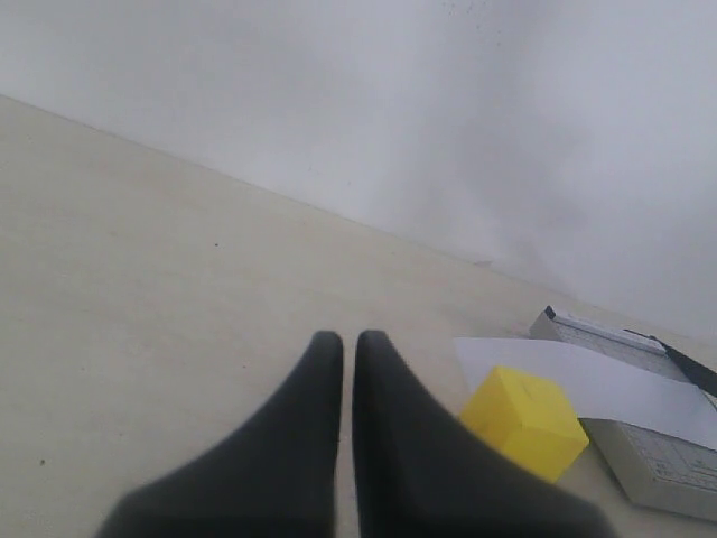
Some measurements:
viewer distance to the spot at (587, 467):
47.5 cm
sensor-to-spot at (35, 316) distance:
36.9 cm
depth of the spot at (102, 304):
40.4 cm
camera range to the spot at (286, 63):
61.9 cm
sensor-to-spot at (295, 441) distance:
7.1 cm
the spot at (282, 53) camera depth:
61.3 cm
